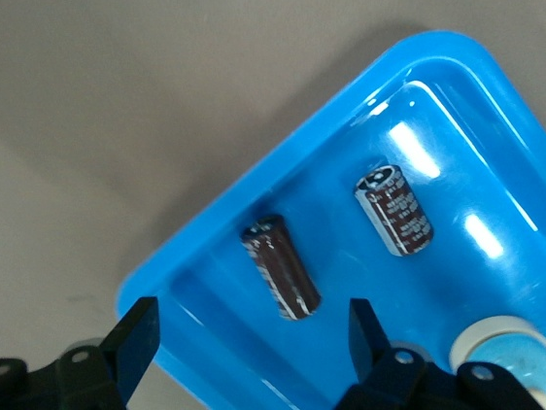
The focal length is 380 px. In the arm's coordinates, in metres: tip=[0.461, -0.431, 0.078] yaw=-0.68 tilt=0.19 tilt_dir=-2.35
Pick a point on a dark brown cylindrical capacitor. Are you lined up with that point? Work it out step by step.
Dark brown cylindrical capacitor: pixel (266, 239)
Where the gripper would land: (260, 261)
Error right in the image ≈ 0.004 m
Error up in the image ≈ 0.014 m
Image right, in the arm's axes = (cos(yaw), sin(yaw)) = (cos(-0.68), sin(-0.68)) = (0.778, -0.629)
Image up, in the arm's axes = (-sin(yaw), cos(yaw)) = (0.629, 0.778)
Move = error right × image right + error up × image up = 0.004 × (0.778, -0.629) + 0.014 × (0.629, 0.778) = (0.012, 0.008) m
Goal = tip + move = (0.461, -0.431) + (0.012, 0.008) = (0.473, -0.423) m
Length of the move = √(0.012² + 0.008²) = 0.014 m
Lined up (within 0.02 m)? 0.014 < 0.02, so yes
